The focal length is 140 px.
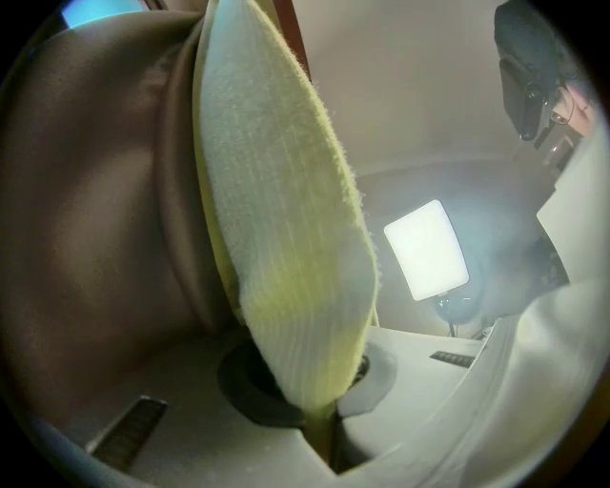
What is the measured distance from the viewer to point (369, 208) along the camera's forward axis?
1340 mm

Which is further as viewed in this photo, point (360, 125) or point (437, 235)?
point (360, 125)

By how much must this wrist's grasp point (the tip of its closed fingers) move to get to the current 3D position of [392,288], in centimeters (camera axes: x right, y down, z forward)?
(55.5, 23.4, 69.7)

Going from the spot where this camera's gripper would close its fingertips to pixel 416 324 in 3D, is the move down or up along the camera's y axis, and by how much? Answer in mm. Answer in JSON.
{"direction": "down", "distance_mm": 467}

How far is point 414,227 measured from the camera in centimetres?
55.3

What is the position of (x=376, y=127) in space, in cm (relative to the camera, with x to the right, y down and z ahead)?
(67.9, -108.8, 104.5)

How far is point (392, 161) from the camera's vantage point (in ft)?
4.476

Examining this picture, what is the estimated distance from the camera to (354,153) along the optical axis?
1.275 m

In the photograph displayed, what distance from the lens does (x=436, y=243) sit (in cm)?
50.1

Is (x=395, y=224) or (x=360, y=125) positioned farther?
(x=360, y=125)

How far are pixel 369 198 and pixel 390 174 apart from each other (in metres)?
0.467

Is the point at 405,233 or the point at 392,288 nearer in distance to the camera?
the point at 405,233

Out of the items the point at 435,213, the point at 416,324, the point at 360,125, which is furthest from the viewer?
the point at 360,125

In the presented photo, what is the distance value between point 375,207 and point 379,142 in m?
0.678

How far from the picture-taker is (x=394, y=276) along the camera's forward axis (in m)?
0.823

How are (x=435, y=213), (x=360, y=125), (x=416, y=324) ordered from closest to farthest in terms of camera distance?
1. (x=435, y=213)
2. (x=416, y=324)
3. (x=360, y=125)

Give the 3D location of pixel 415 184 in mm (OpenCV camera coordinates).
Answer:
(1262, -666, 1322)

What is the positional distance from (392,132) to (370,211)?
84.8cm

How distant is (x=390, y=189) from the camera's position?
4.510 feet

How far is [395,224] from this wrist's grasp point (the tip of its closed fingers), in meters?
0.662

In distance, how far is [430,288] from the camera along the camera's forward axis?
534mm

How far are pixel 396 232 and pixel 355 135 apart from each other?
1.087 meters

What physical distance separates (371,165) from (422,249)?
125.5 centimetres

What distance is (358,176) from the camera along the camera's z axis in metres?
1.498

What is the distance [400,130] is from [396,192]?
0.655 m

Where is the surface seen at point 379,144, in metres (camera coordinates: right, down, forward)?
(0.777, -1.008, 1.194)
